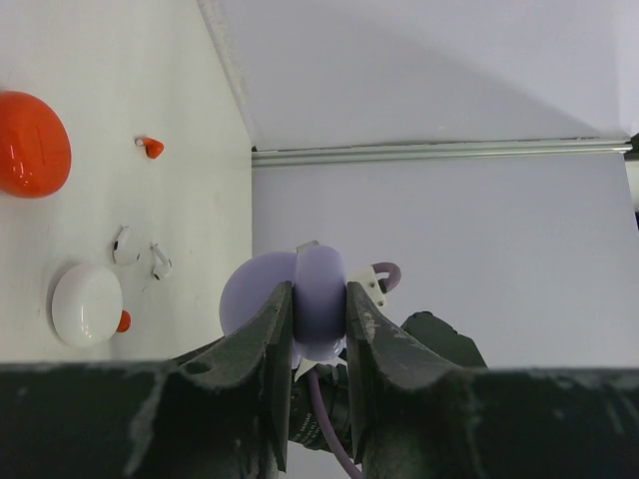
<question>Which is nearest the camera out of pixel (328, 427) and pixel (545, 151)?</question>
<answer>Pixel (328, 427)</answer>
<question>Is the separation between the lavender charging case at (250, 291) and the camera under 20 centimeters?</question>
<answer>Yep</answer>
<question>I'm trying to figure out if pixel (142, 307) or pixel (60, 247) is closer to the camera. Which?</question>
<answer>Pixel (60, 247)</answer>
<question>In this picture, how far from the camera is pixel (80, 297) (centimeters)?</question>
<answer>~21 centimeters</answer>
<question>So which is further, pixel (580, 108) or pixel (586, 181)?</question>
<answer>Pixel (586, 181)</answer>
<question>What is the direct line distance between the lavender charging case at (250, 291) and pixel (142, 307) (centimeters)?</question>
<answer>~21 centimeters</answer>
<question>How far apart are pixel (586, 181) and pixel (60, 247) in real space, point to point (centimeters)?</question>
<answer>~110 centimeters</answer>
